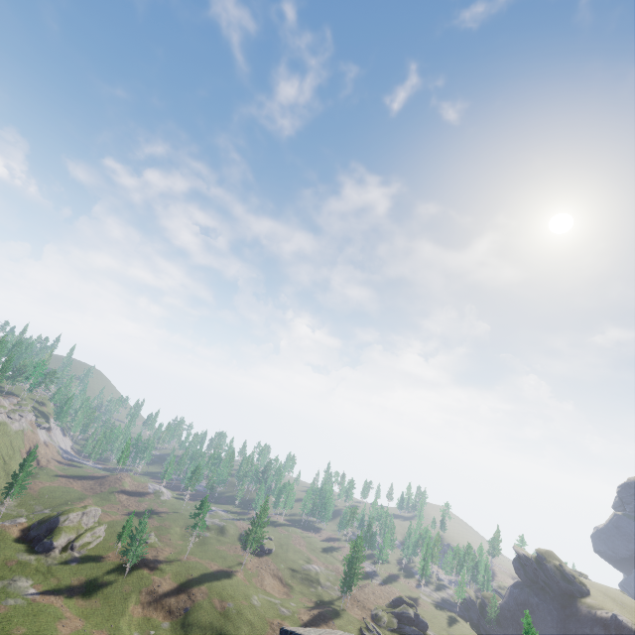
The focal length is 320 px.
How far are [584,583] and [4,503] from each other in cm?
13221

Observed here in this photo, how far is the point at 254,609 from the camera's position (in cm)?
5881

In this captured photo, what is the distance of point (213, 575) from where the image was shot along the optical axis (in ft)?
213

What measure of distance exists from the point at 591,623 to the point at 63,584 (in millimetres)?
101607

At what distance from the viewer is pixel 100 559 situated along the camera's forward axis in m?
58.6

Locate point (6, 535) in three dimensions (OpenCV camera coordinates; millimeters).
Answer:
(-54801, 38370, 55938)

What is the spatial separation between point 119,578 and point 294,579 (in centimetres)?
4075

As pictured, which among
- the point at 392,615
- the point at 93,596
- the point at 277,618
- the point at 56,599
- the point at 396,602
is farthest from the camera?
the point at 396,602

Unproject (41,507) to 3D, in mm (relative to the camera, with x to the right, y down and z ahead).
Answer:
(-61248, 42115, 70375)

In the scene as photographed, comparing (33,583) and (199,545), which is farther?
(199,545)

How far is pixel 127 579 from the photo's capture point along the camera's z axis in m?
55.8

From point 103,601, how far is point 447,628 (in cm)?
7245

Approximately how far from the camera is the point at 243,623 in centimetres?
5450

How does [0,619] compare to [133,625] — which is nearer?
[0,619]

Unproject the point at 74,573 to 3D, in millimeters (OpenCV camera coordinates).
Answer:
(-40543, 42865, 53062)

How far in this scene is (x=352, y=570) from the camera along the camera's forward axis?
7075 cm

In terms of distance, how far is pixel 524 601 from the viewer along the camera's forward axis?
252 ft

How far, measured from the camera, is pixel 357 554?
72562mm

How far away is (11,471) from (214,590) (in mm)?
56722

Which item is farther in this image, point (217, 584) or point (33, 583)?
point (217, 584)

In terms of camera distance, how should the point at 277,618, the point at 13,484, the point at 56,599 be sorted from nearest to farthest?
the point at 56,599
the point at 277,618
the point at 13,484

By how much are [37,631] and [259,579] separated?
42887 millimetres

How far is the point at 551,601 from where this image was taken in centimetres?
7375
